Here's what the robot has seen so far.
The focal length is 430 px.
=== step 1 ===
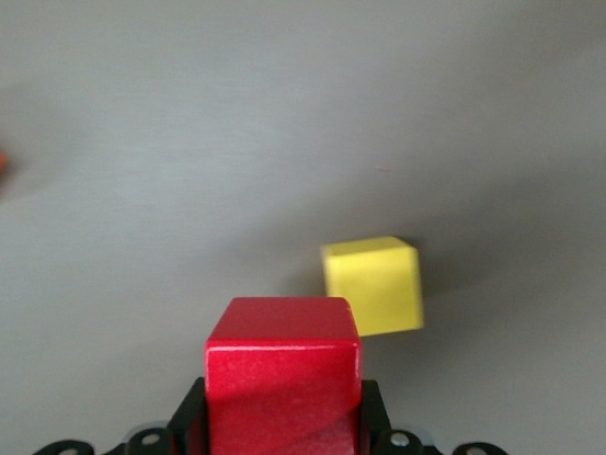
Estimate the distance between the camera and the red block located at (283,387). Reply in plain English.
That's 13.8 centimeters.
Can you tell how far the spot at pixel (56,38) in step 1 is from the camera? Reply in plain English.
About 27.0 centimeters.
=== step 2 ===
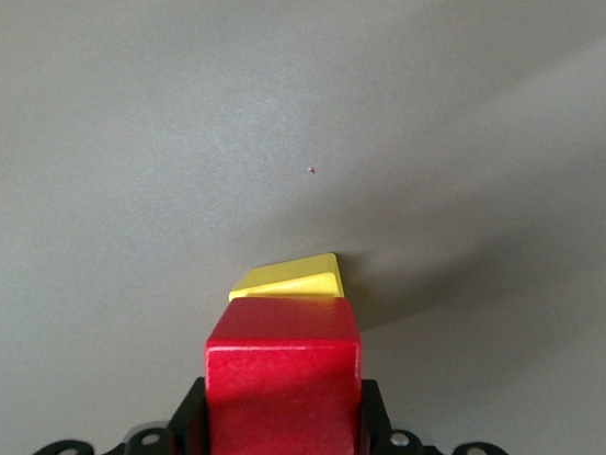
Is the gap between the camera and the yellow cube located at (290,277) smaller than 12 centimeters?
no
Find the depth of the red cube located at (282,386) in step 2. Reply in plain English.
The depth is 13.8 centimeters.
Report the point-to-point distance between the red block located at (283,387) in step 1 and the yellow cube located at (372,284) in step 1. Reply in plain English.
12.2 centimeters
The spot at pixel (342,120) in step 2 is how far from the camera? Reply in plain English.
It's about 22.4 centimeters away.
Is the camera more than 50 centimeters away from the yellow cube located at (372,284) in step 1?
no
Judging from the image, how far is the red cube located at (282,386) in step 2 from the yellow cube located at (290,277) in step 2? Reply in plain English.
I get 6.5 centimeters.
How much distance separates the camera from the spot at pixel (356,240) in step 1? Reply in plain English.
Looks like 28.9 centimeters.
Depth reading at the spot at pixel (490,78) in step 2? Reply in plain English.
Around 21.7 centimeters.
